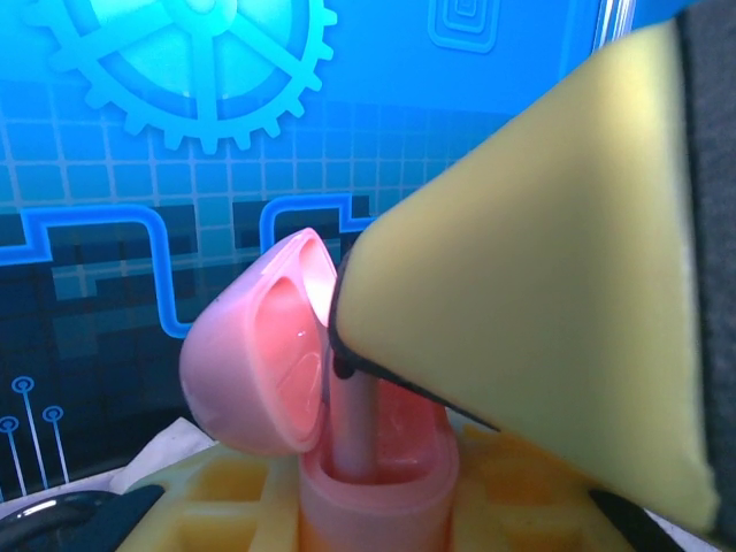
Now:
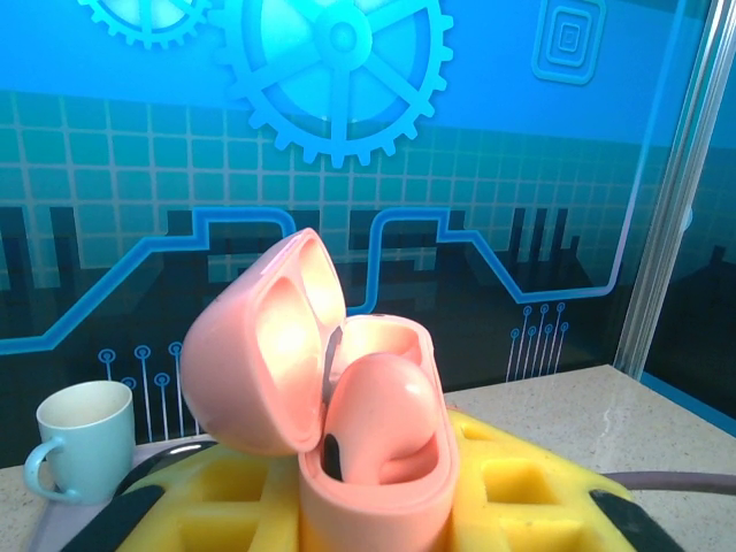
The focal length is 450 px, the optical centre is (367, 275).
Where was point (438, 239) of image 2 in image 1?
[341, 229]
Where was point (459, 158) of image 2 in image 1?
[356, 137]
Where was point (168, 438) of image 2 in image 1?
[26, 493]
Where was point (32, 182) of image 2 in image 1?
out of view
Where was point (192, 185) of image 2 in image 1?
[16, 182]
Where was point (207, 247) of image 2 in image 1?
[49, 258]
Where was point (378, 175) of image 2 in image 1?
[262, 160]
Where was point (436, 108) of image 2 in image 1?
[323, 81]
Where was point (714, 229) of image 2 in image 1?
hidden
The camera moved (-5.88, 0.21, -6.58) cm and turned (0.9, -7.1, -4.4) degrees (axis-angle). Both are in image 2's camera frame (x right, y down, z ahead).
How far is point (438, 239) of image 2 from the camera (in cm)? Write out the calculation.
Match in image 1: (341, 229)
Lens distortion: small
With the camera's turn undone = (341, 229) rotated by (-0.9, 7.1, 4.4) degrees = (400, 236)
Parallax in x = 400 - 438 = -38 px
Pixels from centre = 400 - 367 = 33 px
Depth = (focal length × move right - pixels from centre × move ahead) / parallax = (450 × (-5.88) - 33 × (-6.58)) / (-38) = (-2646 - (-217.14)) / (-38) = -2428.86 / (-38) = 63.9 cm
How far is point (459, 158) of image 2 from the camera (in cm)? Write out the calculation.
Match in image 1: (356, 137)
Lens distortion: small
With the camera's turn undone = (356, 137) rotated by (-0.9, 7.1, 4.4) degrees = (422, 146)
Parallax in x = 422 - 459 = -37 px
Pixels from centre = 422 - 367 = 55 px
Depth = (focal length × move right - pixels from centre × move ahead) / parallax = (450 × (-5.88) - 55 × (-6.58)) / (-37) = (-2646 - (-361.9)) / (-37) = -2284.1 / (-37) = 61.7 cm
